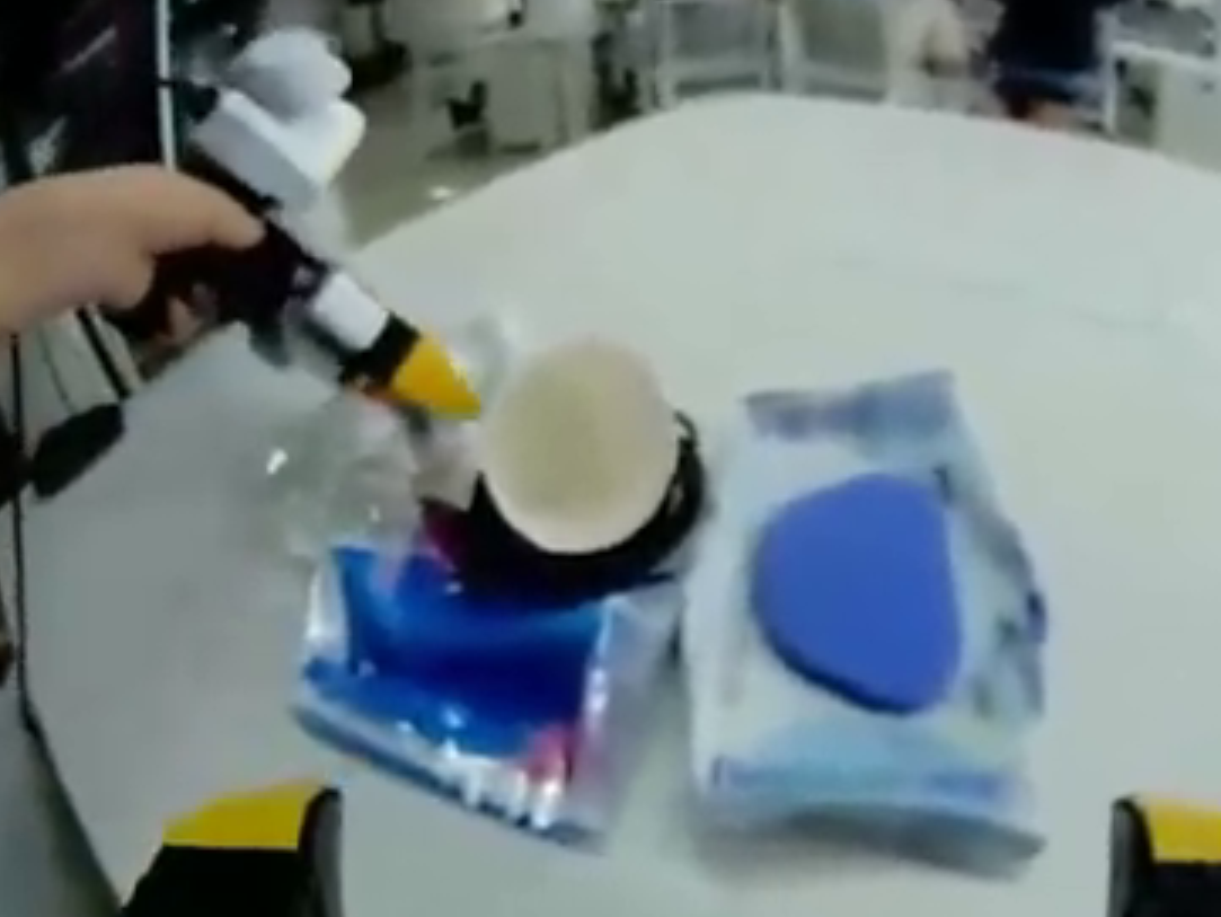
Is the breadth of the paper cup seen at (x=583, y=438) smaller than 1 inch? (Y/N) N
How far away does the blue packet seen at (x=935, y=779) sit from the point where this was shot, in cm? 19 centimetres
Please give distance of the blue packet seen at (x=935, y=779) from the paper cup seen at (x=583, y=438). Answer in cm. 16 centimetres
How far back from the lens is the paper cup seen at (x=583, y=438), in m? 0.25 metres
